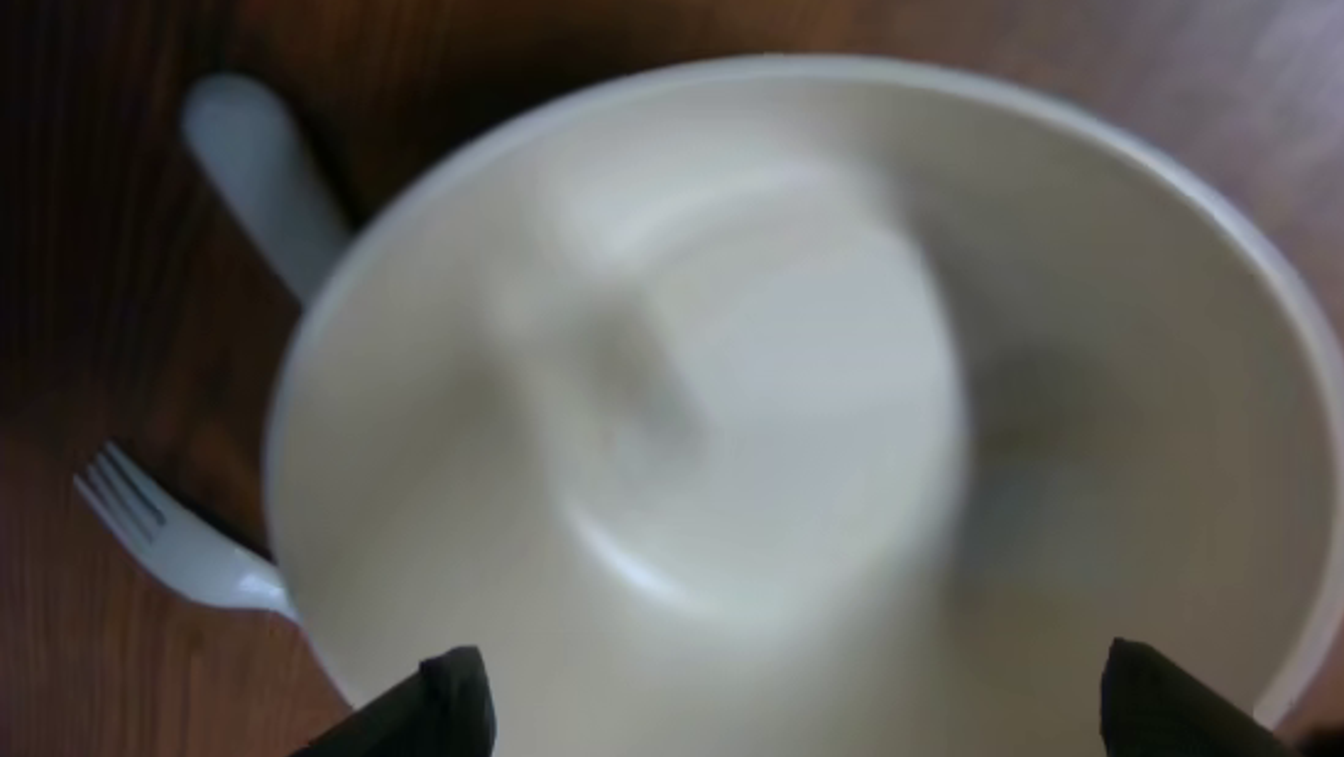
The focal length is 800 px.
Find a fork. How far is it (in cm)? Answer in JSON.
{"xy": [192, 559], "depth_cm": 20.1}
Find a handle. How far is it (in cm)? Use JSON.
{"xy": [241, 133], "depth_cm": 15.1}
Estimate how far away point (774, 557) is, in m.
0.20
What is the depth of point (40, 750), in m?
0.26
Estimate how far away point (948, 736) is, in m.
0.18
